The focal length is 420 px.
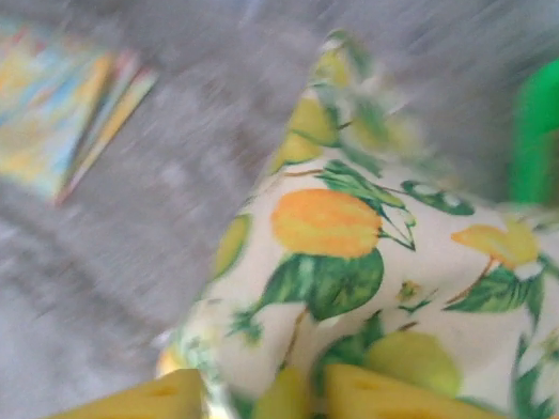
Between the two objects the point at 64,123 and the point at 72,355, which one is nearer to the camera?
the point at 72,355

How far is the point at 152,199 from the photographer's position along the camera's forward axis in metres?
0.445

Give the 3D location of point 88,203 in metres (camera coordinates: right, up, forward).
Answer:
(-0.209, 0.006, 0.445)

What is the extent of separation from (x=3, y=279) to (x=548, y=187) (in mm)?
529

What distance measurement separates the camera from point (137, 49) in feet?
1.771

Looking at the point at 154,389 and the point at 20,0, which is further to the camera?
the point at 20,0

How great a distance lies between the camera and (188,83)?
51.1cm

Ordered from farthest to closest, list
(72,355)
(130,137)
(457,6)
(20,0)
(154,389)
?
(20,0) > (130,137) > (457,6) > (72,355) > (154,389)

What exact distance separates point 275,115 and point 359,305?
0.411 m

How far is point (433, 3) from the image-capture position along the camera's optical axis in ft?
1.457

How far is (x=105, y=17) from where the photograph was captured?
1.863ft

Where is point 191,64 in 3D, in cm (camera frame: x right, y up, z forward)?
(-11.0, 18.1, 52.5)

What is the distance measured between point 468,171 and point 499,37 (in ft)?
0.457

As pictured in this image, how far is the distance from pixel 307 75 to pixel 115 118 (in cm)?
23.3

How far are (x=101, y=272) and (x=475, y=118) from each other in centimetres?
43.4

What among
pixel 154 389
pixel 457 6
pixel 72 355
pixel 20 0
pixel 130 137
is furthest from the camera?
pixel 20 0

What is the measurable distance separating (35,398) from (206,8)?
50.5cm

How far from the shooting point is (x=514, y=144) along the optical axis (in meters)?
0.458

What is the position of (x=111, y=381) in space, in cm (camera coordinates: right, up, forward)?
(-15.3, -15.6, 36.5)

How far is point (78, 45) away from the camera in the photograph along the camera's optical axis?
52.4cm

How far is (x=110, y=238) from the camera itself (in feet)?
1.399

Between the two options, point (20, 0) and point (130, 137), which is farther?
point (20, 0)

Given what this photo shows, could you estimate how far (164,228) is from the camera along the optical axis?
430 millimetres
